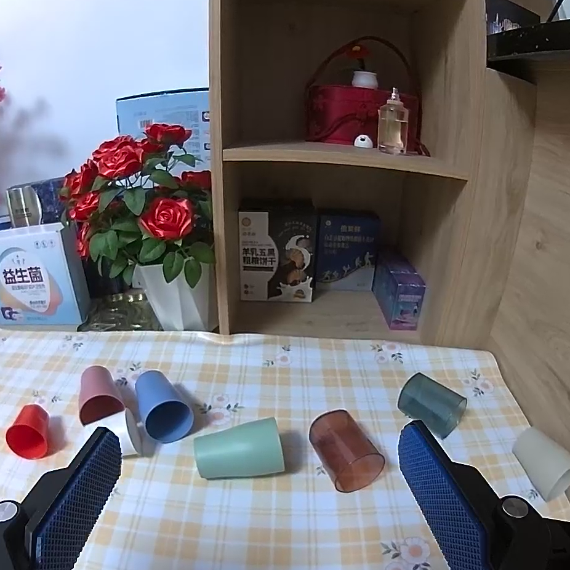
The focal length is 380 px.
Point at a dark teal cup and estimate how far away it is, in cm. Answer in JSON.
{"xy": [432, 402], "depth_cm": 50.8}
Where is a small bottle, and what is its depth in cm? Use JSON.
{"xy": [392, 122], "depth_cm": 57.4}
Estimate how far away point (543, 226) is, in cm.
48.6
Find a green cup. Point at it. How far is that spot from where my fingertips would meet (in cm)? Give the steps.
Where the fingertips would meet: at (259, 437), depth ≈ 12.9 cm
Green cup: at (241, 449), depth ≈ 44.0 cm
Ahead = object depth - fingertip depth = 44.0 - 12.9 = 31.1 cm
Right of the fingertips ≈ -1.8 cm
Down from the fingertips ≈ 10.4 cm
Distance = sqrt(ahead^2 + right^2 + down^2) = sqrt(31.1^2 + (-1.8)^2 + 10.4^2) = 32.8 cm
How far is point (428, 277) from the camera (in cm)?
74.0
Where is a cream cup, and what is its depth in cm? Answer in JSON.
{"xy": [545, 465], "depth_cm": 39.0}
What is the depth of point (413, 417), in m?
0.543
